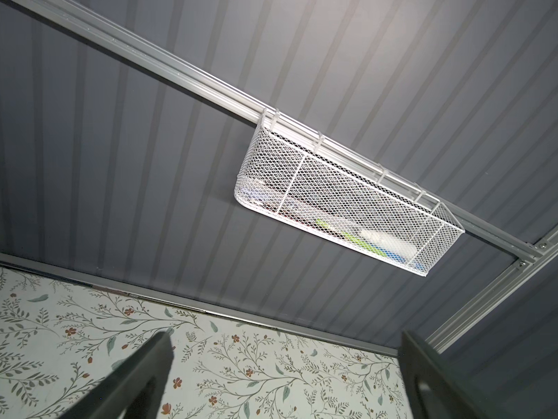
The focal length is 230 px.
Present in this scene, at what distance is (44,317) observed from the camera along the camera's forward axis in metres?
0.434

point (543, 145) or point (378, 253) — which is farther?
point (543, 145)

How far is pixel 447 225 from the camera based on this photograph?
38.7cm

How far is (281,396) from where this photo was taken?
504 mm

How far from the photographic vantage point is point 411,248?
1.331ft

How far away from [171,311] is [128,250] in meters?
0.161

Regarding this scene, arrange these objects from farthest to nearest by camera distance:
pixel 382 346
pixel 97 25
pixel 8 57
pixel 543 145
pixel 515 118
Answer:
1. pixel 382 346
2. pixel 543 145
3. pixel 515 118
4. pixel 8 57
5. pixel 97 25

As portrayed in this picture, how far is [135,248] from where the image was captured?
527 millimetres

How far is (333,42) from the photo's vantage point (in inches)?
14.22

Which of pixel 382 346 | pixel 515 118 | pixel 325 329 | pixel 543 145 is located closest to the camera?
pixel 515 118

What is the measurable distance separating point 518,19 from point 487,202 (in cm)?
32.8

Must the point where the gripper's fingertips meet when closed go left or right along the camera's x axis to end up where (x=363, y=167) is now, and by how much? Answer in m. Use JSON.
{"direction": "right", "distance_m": 0.159}

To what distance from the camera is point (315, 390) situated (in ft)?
1.792

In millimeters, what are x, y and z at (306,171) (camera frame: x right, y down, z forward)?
(39, -50, 328)

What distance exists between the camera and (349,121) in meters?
0.421

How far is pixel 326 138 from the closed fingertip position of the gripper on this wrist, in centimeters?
37.8

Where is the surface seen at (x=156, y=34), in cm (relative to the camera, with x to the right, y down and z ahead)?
(-17.9, -24.1, 34.6)

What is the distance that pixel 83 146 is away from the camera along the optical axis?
41.4 centimetres

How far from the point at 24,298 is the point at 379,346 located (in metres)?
0.889

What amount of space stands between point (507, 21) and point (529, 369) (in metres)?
0.713

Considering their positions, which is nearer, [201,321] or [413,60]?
[413,60]

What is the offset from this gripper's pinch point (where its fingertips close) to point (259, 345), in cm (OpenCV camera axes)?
(-4.8, 26.0, 47.7)

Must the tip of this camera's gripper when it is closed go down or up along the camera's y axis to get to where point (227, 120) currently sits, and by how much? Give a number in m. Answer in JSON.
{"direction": "up", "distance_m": 0.195}

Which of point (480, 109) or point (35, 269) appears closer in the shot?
point (480, 109)

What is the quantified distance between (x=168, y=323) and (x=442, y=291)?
73.1cm

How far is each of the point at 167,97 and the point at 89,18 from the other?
12.2cm

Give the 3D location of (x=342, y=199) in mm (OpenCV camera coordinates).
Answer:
(107, -16, 390)
